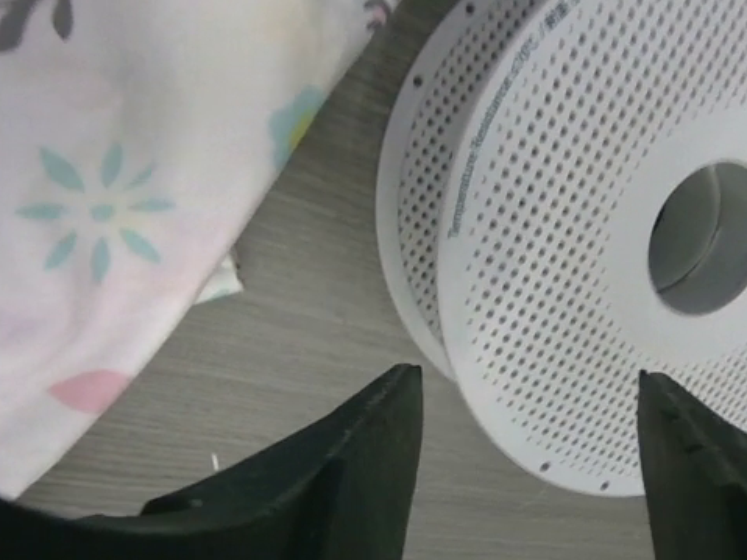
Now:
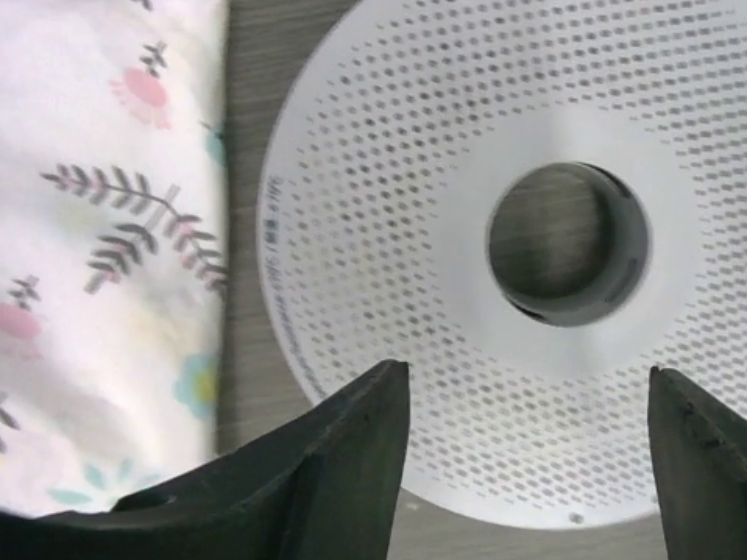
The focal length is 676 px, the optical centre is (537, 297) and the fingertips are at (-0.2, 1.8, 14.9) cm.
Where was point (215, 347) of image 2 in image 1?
[329, 93]
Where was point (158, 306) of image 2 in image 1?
[314, 8]
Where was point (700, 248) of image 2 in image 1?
out of view
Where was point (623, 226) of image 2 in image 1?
[714, 237]
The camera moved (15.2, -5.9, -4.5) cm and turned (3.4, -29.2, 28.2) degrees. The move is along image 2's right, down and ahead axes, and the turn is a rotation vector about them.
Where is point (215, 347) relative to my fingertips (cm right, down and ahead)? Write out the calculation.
Match in image 1: (329, 93)
Lens distortion: small
Corrected for the turn = (329, 93) rotated by (-3.4, 29.2, -28.2) degrees = (611, 177)
Shift in x = 611 - 215 = 396 px
Pixels from centre = 611 - 537 = 74 px
Depth = (focal length × move right - pixels from centre × move ahead) / shift = (676 × 15.2 - 74 × (-4.5)) / 396 = (10275.2 - (-333)) / 396 = 10608.2 / 396 = 26.8 cm
Right of the camera = (x - centre x) × depth / focal length = (215 - 537) × 26.8 / 676 = -12.8 cm
Down from the camera = (y - centre y) × depth / focal length = (347 - 297) × 26.8 / 676 = 2.0 cm
Offset = (right, down, depth) - fingertips = (-12.8, 2.0, 26.8) - (-0.2, 1.8, 14.9) = (-12.6, 0.2, 11.9) cm
Is that point where the fingertips would close? no
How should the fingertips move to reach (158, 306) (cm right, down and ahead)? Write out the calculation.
Match in image 1: (314, 8)
Lens distortion: small
Corrected for the turn = (314, 8) rotated by (-3.4, 29.2, -28.2) degrees = (564, 119)
Shift in x = 564 - 158 = 406 px
Pixels from centre = 564 - 537 = 27 px
Depth = (focal length × move right - pixels from centre × move ahead) / shift = (676 × 15.2 - 27 × (-4.5)) / 406 = (10275.2 - (-121.5)) / 406 = 10396.7 / 406 = 25.6 cm
Right of the camera ≈ -14.5 cm
Down from the camera ≈ 0.3 cm
Offset = (right, down, depth) - fingertips = (-14.5, 0.3, 25.6) - (-0.2, 1.8, 14.9) = (-14.3, -1.5, 10.7) cm
Is that point where the fingertips would close? no
